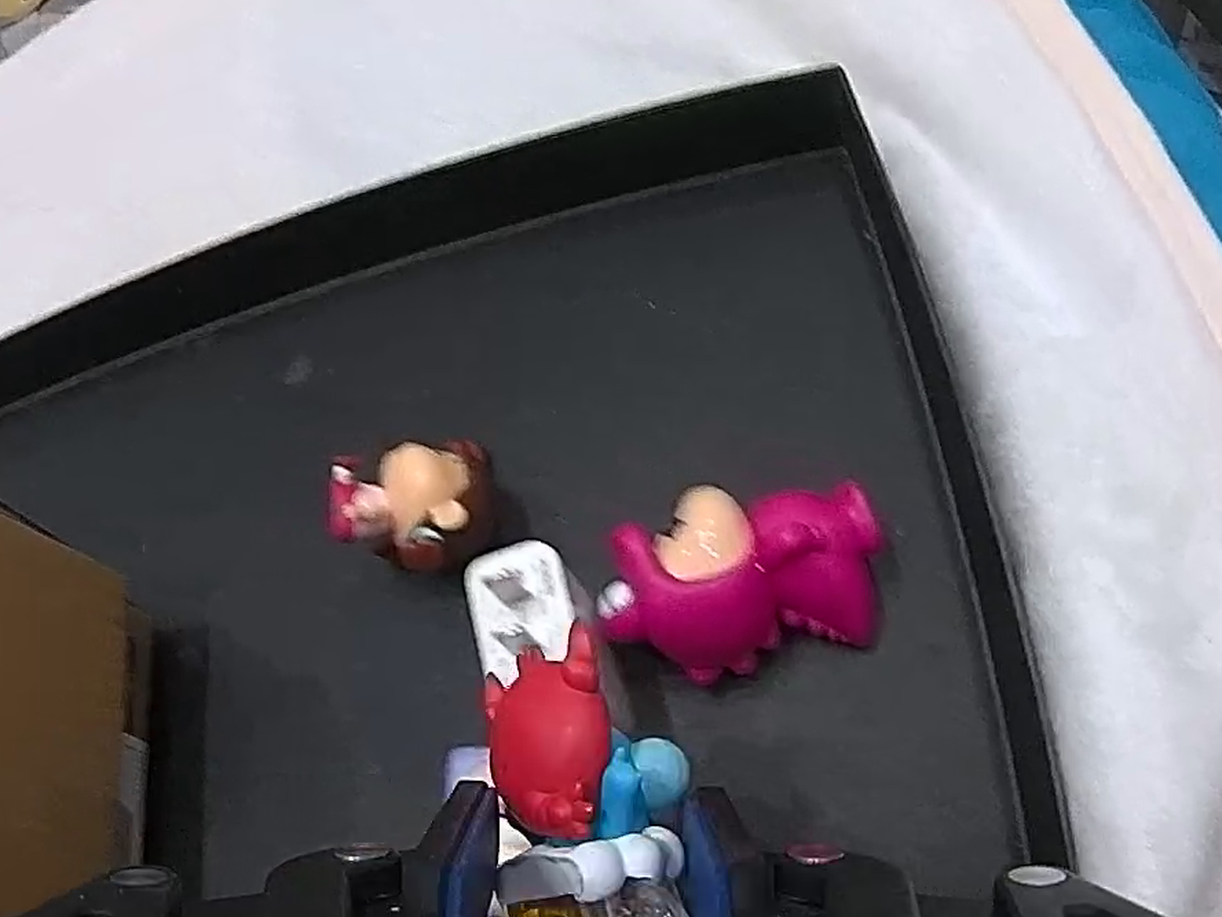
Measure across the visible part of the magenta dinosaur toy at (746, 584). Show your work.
Real size ~ 6.1 cm
Endpoints: (606, 589), (873, 580)
Size in pixels = sqrt((873 - 606)**2 + (589 - 580)**2) = 267 px
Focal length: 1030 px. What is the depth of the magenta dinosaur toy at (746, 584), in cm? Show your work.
Distance from the camera = focal length * real size / size in pixels = 1030 * 6.1 / 267 = 23.5 cm
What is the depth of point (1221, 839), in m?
0.19
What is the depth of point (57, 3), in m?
1.46
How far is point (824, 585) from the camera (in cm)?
22.7
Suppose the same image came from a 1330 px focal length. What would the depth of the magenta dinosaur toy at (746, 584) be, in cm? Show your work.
Distance from the camera = focal length * real size / size in pixels = 1330 * 6.1 / 267 = 30.4 cm
